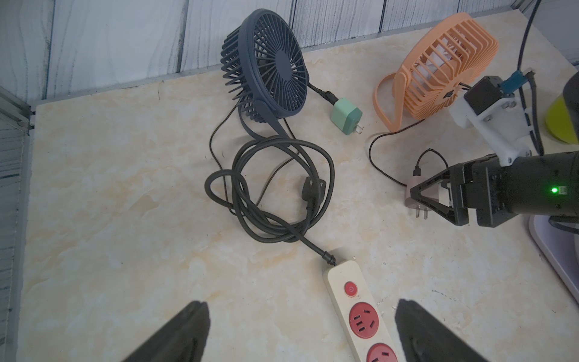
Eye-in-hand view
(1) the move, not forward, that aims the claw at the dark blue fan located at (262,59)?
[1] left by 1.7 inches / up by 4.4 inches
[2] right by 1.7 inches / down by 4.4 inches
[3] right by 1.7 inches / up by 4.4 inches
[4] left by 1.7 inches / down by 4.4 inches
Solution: [1]
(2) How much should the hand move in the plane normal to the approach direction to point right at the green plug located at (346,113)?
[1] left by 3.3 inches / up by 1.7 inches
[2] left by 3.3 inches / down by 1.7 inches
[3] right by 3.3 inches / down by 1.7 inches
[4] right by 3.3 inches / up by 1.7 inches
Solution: [4]
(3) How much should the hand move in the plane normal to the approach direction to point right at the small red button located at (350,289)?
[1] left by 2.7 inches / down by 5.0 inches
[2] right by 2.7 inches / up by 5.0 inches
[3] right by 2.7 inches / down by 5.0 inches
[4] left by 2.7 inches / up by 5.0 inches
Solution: [3]
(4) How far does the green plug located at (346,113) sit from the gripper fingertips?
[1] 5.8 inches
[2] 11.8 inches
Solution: [2]
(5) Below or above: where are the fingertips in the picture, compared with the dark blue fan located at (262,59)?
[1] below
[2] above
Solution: [1]
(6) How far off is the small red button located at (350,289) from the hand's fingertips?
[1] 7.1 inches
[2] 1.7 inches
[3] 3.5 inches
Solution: [1]
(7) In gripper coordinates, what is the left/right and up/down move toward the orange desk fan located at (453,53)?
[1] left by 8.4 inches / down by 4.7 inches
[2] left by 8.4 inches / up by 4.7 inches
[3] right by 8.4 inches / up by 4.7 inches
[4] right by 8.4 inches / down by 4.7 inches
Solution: [3]
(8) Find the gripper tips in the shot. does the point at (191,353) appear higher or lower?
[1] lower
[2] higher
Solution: [1]
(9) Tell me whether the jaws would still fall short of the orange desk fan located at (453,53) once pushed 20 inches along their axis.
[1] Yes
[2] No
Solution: [2]
